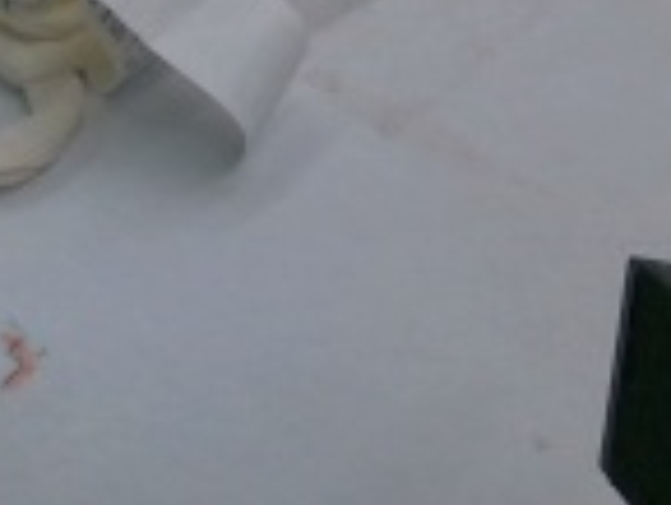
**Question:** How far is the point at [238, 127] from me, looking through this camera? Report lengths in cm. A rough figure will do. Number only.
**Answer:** 20

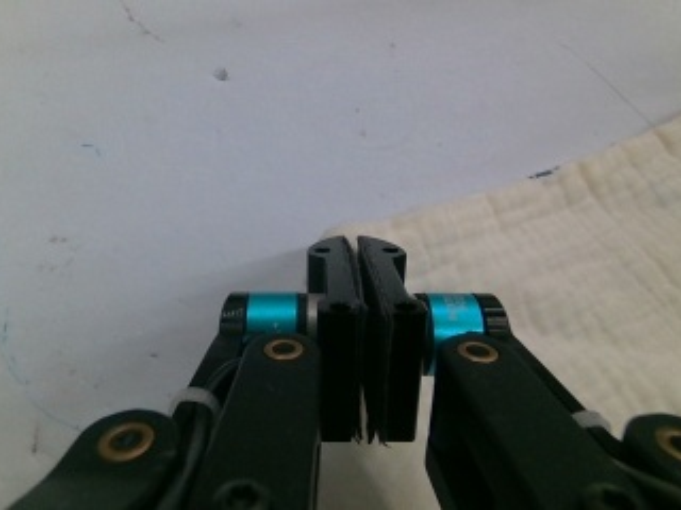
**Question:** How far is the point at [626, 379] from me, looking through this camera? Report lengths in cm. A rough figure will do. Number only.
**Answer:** 16

